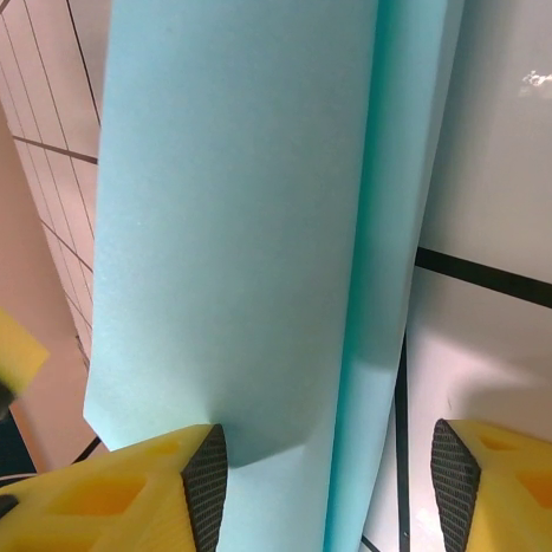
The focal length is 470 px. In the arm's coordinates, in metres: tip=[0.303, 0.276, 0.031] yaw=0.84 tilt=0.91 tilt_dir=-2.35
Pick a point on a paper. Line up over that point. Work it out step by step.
Paper: at (238, 221)
Where the gripper would land: (375, 418)
Offset right in the image ≈ -0.017 m
Offset up in the image ≈ 0.044 m
Image right, in the arm's axes = (cos(yaw), sin(yaw)) = (cos(0.84), sin(0.84)) = (0.667, 0.745)
Image up, in the arm's axes = (-sin(yaw), cos(yaw)) = (-0.745, 0.667)
Move = offset right * image right + offset up * image up = -0.017 * (0.667, 0.745) + 0.044 * (-0.745, 0.667) = (-0.044, 0.017) m
Target = tip + move = (0.303, 0.276) + (-0.044, 0.017) = (0.259, 0.293) m
Distance to move = sqrt((-0.044)^2 + 0.017^2) = 0.047 m
Already lined up (within 0.02 m)? 0.047 >= 0.02, so no
